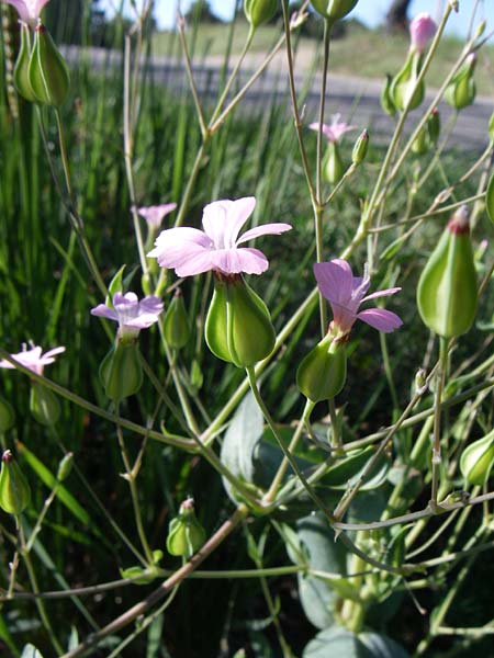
What's the straight distance from the pink flower seen at [215, 241] over to the spot at pixel [4, 287], in centimetres?

11.2cm.

Say how far the spot at pixel [124, 258] is from the slender stem seen at [163, 586]. I need it in centimetres.

10.3cm.

What's the distance to the pink petal seen at [239, 261] from the camera position, in centimetres?

12.6cm.

Tell me the distance from the viewpoint to the green seed capsule seen at [450, 281]. I need it in centimetres.

11.8cm.

Depth reading at the slender stem seen at [163, 586], in centimetres?

16.4cm.

